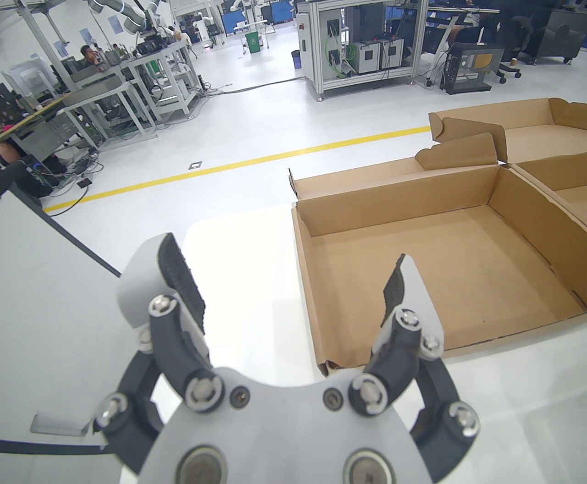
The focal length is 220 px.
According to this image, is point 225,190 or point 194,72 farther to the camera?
point 194,72

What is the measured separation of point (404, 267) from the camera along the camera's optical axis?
0.342 ft

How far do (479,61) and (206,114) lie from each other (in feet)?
10.025

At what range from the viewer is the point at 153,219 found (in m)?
1.553

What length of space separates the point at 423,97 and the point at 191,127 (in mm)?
2574

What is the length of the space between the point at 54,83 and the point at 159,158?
1.887 meters

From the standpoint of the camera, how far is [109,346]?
0.474 m

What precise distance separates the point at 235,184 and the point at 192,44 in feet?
19.449

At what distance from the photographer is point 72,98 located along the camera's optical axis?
90.61 inches

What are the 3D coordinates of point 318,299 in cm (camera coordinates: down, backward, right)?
(5.8, -23.0, 3.8)

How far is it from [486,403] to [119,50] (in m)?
4.181

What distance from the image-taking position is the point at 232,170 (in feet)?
5.885

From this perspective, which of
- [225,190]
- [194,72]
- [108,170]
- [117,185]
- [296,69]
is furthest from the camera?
[296,69]

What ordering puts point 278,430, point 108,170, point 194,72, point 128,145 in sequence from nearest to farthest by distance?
point 278,430, point 108,170, point 128,145, point 194,72

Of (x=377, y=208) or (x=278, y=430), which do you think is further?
(x=377, y=208)

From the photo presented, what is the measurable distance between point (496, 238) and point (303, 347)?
1.015 ft

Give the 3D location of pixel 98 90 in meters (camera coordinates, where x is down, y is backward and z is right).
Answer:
(-1.720, -2.271, -2.049)

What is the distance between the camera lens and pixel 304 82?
115.40 inches

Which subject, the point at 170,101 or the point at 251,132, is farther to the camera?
the point at 170,101

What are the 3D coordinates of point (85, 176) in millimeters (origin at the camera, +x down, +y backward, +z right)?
(-728, -2254, -2118)

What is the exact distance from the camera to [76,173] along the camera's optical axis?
91.49 inches

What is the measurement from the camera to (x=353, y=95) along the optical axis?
2.390 m

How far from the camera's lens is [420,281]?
97 millimetres
